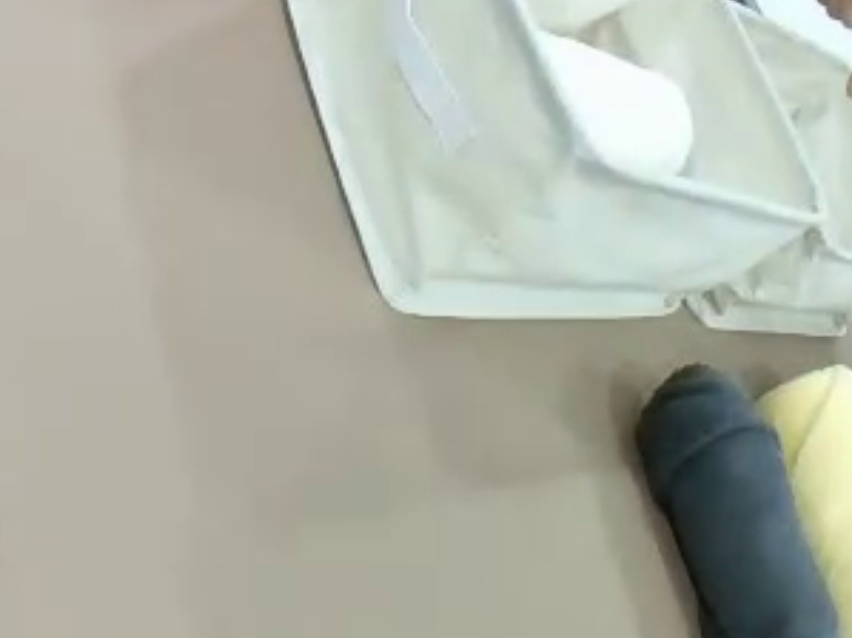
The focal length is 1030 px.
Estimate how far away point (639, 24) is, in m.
0.687
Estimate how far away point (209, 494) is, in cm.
39.6
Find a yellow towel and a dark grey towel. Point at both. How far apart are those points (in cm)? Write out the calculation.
Yellow towel: at (844, 491), depth ≈ 69.2 cm
Dark grey towel: at (713, 457), depth ≈ 57.2 cm
Difference across the image ≈ 12.6 cm
Depth difference = 69.2 - 57.2 = 12.0 cm
Distance = √(difference across the image² + depth difference²) = √(12.6² + 12.0²) = 17.4 cm
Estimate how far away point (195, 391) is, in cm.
40.9
